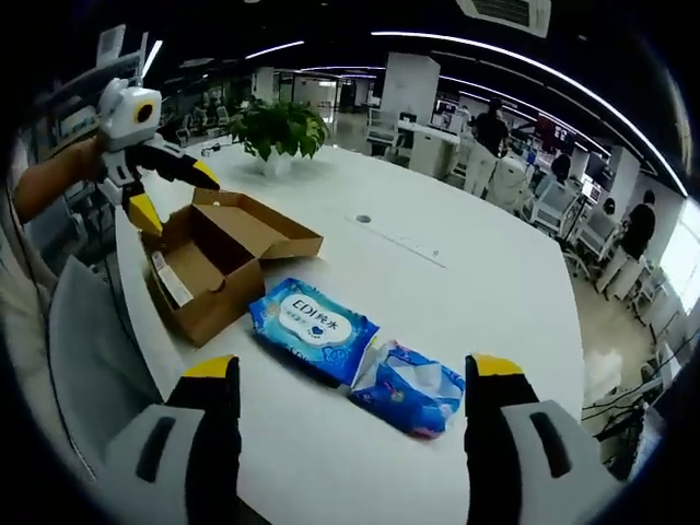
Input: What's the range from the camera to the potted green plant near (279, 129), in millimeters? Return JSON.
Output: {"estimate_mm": 662}
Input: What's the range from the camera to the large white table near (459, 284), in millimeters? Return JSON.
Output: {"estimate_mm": 456}
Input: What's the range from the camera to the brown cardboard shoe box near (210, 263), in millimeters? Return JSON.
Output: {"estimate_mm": 420}
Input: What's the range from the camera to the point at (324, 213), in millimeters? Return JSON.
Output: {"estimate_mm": 615}
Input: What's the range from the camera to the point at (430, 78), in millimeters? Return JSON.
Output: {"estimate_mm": 4028}
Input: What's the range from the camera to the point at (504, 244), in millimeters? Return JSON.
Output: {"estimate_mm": 614}
